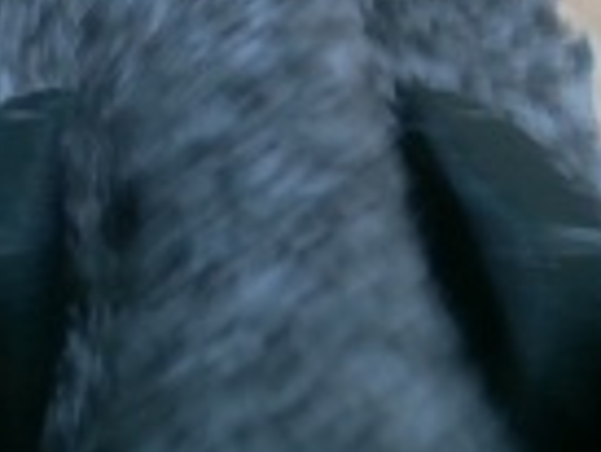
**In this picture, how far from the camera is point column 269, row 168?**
8.4 cm.

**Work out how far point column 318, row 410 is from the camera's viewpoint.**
7.4 cm.

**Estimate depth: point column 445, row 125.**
9.9 cm.

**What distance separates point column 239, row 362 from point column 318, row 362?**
0.6 cm.

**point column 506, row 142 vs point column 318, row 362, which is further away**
Point column 506, row 142.

